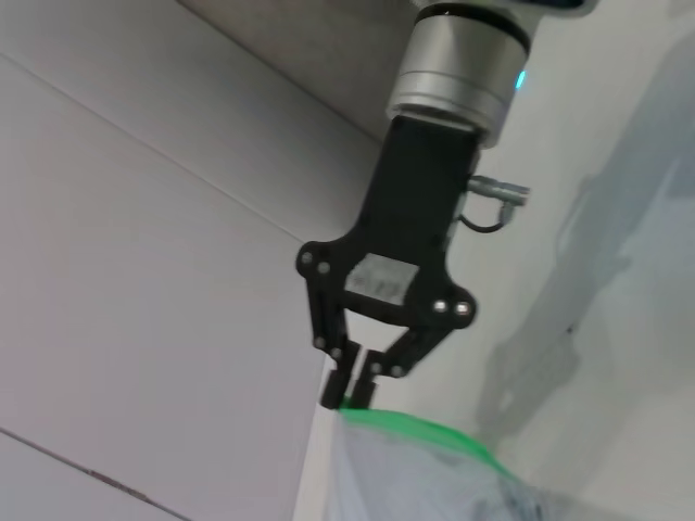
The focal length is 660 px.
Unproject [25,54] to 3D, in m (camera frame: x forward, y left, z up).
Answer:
(0.780, 0.367, 0.244)

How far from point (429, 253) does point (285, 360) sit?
45.9cm

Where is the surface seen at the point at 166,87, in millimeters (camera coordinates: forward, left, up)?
(900, 235, 238)

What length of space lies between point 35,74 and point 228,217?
0.888 feet

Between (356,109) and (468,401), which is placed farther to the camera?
(356,109)

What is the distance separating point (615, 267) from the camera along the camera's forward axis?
334mm

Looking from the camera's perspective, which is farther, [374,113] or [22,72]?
[374,113]

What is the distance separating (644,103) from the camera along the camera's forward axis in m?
0.383

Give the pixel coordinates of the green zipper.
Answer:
[434, 436]

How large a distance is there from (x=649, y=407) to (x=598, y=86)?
9.72 inches

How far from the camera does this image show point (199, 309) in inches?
26.33

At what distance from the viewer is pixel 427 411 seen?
43.5 centimetres

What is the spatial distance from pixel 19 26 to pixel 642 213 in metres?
0.761

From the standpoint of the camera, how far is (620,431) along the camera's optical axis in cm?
28.1

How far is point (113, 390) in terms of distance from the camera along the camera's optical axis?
0.555 m

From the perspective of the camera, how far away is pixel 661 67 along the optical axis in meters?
0.385

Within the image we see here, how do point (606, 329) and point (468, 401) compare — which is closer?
point (606, 329)

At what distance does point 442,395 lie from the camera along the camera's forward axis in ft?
1.401
